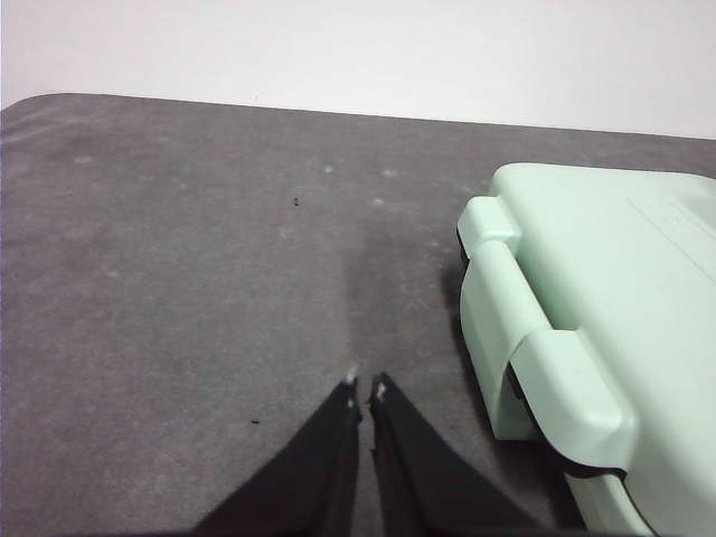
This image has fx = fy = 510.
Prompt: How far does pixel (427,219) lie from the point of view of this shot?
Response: 449 millimeters

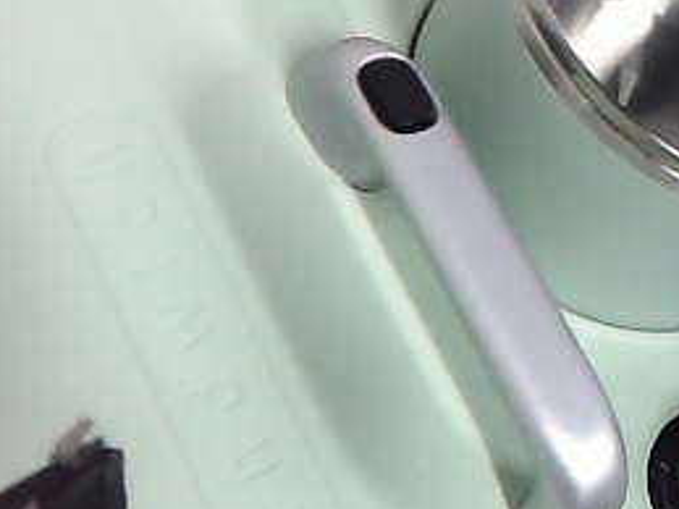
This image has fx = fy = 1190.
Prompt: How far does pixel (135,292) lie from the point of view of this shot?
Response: 302 millimeters

